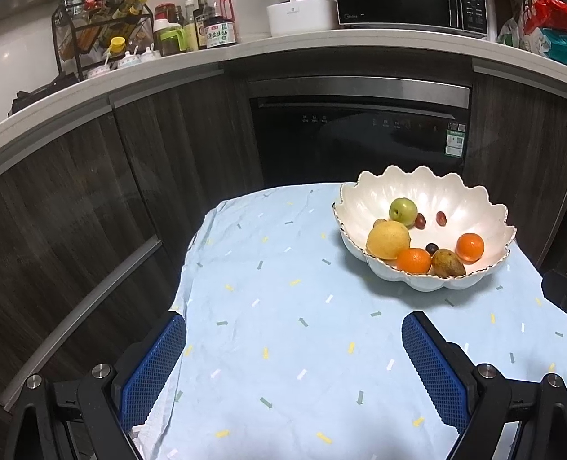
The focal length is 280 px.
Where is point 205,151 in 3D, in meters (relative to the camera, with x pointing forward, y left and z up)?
(0.702, 0.210, 0.210)

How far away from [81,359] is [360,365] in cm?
57.7

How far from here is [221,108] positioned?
715 millimetres

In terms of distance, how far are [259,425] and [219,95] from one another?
2.471 ft

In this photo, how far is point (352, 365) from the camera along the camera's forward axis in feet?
0.864

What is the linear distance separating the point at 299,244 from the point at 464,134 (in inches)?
18.27

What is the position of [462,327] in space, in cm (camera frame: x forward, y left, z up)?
(26.9, -21.6, -11.8)

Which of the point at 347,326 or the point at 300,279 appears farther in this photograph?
the point at 300,279

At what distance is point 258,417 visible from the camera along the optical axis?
0.226m

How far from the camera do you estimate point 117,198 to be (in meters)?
0.501

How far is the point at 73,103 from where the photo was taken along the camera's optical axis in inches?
13.45

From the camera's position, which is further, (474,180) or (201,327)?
(474,180)

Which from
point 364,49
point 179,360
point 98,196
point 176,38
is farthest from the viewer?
point 176,38

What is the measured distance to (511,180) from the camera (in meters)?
0.493

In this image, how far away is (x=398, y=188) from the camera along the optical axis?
0.472m

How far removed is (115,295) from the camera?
527mm

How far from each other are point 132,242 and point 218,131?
0.384 metres

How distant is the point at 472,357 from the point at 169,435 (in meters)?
0.341

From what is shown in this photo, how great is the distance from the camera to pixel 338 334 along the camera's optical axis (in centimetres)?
29.9

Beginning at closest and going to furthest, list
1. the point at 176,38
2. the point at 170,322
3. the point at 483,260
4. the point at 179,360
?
the point at 170,322
the point at 179,360
the point at 483,260
the point at 176,38

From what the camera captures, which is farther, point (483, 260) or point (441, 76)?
point (441, 76)

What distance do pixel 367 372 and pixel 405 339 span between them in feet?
0.612

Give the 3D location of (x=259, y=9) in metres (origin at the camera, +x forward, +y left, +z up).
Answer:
(0.772, 0.097, 0.812)
